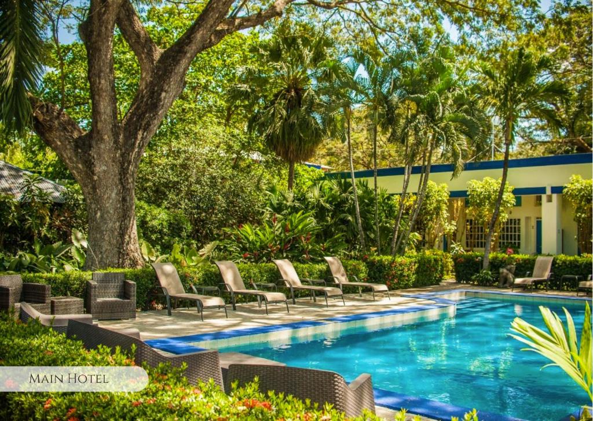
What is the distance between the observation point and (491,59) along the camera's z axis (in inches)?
667

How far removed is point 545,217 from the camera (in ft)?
71.1

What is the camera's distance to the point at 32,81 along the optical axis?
34.0 feet

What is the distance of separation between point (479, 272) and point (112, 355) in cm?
1610

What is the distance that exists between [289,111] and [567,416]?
16.2 m

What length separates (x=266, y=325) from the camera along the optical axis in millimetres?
10312

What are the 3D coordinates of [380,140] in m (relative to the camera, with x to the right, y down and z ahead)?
(5.03, -4.23, 35.59)

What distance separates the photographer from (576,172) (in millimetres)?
20750

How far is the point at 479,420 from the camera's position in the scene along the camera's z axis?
5.24 meters

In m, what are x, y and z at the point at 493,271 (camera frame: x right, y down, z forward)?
(6.18, 1.92, 18.56)

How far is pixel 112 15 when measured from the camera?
39.4 feet

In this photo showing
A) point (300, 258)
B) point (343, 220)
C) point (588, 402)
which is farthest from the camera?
point (343, 220)

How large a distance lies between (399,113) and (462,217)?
10823mm

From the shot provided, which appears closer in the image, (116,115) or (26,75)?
(26,75)

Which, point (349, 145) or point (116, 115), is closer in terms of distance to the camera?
point (116, 115)

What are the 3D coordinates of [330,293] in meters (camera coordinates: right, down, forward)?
(0.75, 1.82, 13.04)

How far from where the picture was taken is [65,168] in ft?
76.8

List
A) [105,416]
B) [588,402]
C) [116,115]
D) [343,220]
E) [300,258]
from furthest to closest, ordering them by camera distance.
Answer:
1. [343,220]
2. [300,258]
3. [116,115]
4. [588,402]
5. [105,416]

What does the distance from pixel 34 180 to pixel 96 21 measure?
591 cm

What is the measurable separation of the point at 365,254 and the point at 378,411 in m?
11.1

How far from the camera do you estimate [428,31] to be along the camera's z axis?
1680 cm

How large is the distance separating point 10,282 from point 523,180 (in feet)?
60.1

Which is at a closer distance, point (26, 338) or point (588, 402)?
point (26, 338)
